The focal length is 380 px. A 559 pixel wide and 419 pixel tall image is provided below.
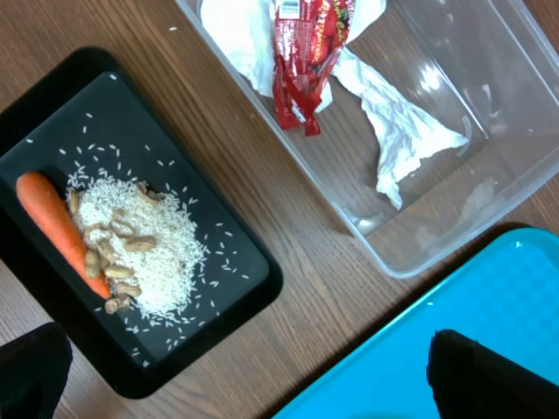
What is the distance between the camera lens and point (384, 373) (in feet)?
1.260

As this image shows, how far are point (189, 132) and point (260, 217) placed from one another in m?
0.104

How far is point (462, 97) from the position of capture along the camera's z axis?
1.201ft

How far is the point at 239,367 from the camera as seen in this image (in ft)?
1.225

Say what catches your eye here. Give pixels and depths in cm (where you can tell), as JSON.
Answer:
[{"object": "clear tub", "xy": [529, 82]}, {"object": "carrot", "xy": [57, 221], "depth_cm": 32.8}, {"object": "crumpled napkin", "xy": [389, 116], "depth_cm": 34.4}, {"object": "red wrapper", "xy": [302, 58], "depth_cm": 31.9}]

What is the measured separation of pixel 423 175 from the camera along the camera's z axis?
371 mm

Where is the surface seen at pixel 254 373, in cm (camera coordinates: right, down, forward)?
(-2.6, 16.3, 37.5)

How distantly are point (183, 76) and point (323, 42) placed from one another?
0.129 meters

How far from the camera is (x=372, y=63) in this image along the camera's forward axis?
35.7cm

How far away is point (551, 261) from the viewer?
0.387m

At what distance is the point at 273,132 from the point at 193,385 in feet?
0.860

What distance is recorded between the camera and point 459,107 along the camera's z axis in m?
0.368

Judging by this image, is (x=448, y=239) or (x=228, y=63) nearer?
(x=448, y=239)

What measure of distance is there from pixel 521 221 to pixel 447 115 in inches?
5.04

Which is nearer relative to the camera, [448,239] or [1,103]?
[448,239]

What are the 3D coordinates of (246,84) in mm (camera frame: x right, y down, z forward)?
(-29, -109, 329)

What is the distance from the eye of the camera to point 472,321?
38.7 cm

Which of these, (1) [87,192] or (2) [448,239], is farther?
(1) [87,192]
